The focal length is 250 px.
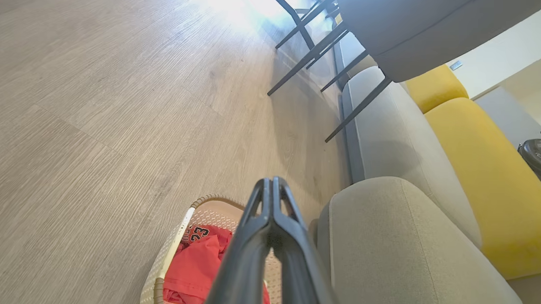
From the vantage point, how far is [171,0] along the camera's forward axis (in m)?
1.000

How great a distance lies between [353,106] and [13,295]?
59.68 inches

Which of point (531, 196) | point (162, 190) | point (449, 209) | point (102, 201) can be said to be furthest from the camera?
point (531, 196)

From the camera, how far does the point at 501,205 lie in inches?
44.93

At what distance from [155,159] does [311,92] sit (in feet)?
3.543

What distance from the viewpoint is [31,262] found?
1.173 feet

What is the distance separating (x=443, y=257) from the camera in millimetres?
513

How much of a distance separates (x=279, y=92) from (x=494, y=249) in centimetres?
125.3

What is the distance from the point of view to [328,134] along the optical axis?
4.310 feet

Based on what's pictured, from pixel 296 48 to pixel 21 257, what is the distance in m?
1.650

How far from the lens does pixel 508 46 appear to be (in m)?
2.033

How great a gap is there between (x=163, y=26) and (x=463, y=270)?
3.735 feet

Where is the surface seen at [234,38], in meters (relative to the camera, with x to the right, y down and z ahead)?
(-0.172, -0.538, 1.173)

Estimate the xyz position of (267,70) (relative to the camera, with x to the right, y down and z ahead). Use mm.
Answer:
(-16, -401, 1221)

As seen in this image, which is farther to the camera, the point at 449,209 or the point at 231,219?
the point at 449,209

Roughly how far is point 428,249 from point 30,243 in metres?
0.723

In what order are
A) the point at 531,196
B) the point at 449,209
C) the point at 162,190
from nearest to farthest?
the point at 162,190 < the point at 449,209 < the point at 531,196

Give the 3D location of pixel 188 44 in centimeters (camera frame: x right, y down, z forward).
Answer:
(-30.5, -40.0, 92.0)

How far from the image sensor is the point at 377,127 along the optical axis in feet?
4.007

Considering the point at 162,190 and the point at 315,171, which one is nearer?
the point at 162,190

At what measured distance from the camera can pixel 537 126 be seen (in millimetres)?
1559

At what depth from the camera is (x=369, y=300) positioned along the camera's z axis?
51.2 cm

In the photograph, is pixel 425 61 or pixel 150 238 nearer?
pixel 150 238
